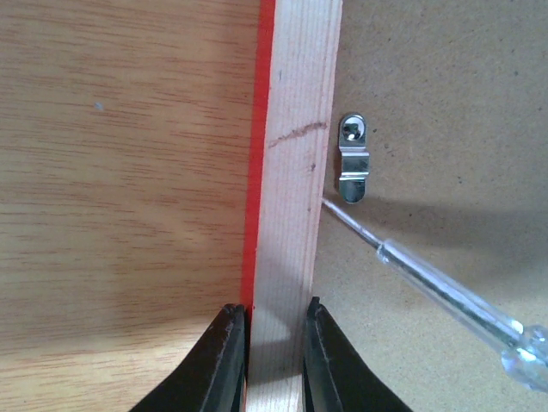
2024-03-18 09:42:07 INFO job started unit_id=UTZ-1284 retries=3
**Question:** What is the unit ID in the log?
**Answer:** UTZ-1284

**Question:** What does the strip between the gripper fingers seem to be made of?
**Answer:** It seems to be made of wood.

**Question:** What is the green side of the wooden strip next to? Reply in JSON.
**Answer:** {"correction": "The strip's coloured side is red, not green.", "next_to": "a brown wood-grain surface"}

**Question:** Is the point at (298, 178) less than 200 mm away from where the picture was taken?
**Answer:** yes

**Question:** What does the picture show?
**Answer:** Black gripper fingers are around a wooden strip with a red side, next to a small shiny metal piece and a tool with a clear handle.

